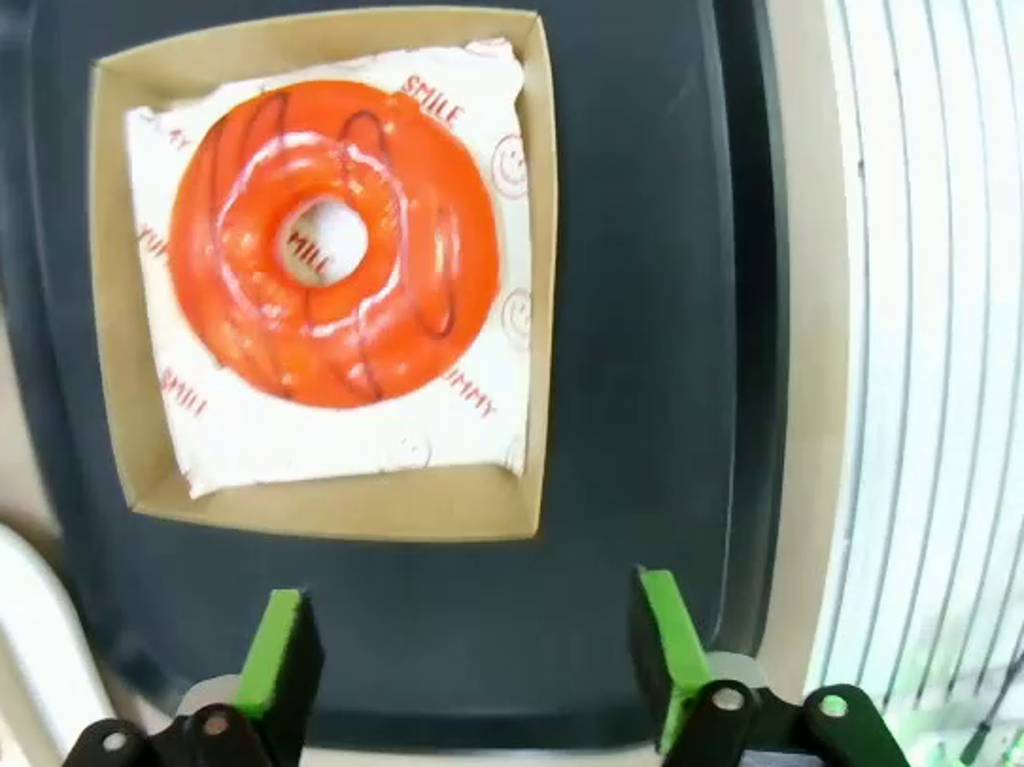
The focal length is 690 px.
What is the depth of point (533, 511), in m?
0.206
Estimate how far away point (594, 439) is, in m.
0.214
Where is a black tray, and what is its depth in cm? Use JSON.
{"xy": [463, 647], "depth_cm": 24.2}
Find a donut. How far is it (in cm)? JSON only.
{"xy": [358, 340], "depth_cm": 17.8}
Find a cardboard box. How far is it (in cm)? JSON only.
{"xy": [467, 501], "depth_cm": 21.2}
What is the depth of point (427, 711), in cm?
25.3
